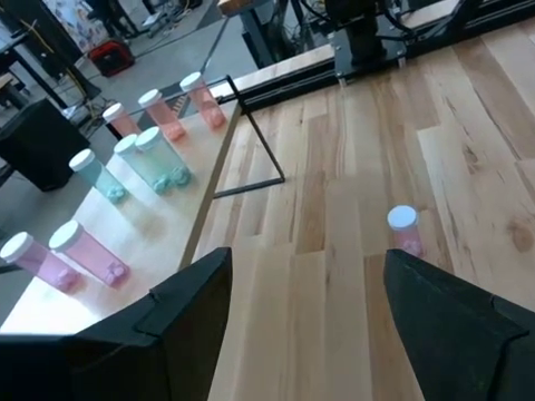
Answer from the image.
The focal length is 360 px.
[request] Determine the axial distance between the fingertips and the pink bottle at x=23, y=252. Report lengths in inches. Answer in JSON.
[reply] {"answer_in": 6.6}
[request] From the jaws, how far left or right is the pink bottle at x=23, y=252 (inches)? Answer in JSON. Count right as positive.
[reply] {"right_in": -8.9}
